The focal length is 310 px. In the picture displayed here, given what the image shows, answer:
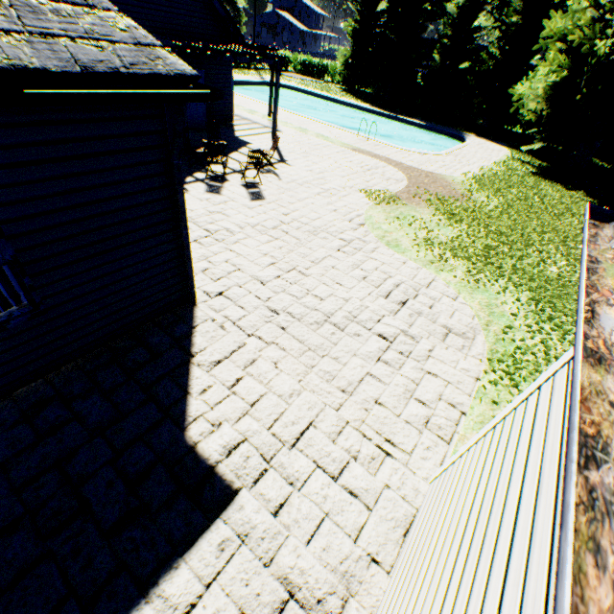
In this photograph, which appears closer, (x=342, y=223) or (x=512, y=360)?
(x=512, y=360)

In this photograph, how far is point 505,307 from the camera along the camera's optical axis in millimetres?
7160

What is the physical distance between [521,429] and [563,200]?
16824 mm

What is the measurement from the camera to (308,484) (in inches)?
146

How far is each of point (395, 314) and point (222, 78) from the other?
1480cm

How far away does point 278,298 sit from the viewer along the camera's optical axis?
6176 millimetres

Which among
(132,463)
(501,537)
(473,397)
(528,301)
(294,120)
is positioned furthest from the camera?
(294,120)

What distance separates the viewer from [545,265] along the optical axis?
9016mm

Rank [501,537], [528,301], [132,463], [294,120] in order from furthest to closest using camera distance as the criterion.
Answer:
[294,120]
[528,301]
[132,463]
[501,537]

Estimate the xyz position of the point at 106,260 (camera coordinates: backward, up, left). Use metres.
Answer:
(-4.09, 0.62, 2.68)

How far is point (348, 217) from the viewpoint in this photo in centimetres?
954

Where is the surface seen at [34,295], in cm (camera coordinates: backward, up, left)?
(-360, 14, 320)

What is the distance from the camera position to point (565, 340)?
659 centimetres

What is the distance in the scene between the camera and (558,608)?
559 millimetres

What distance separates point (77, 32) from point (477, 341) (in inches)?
283

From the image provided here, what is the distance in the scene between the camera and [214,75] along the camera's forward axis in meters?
14.1

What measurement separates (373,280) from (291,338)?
9.11 ft

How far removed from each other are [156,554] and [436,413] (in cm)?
395

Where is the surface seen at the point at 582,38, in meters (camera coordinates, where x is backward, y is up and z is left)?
(-15.73, 13.74, -14.14)

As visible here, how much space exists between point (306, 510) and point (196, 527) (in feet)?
3.92

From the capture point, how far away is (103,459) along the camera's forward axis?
3590mm

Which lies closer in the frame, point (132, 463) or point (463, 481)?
point (463, 481)

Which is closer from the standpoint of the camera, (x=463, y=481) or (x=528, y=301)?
(x=463, y=481)
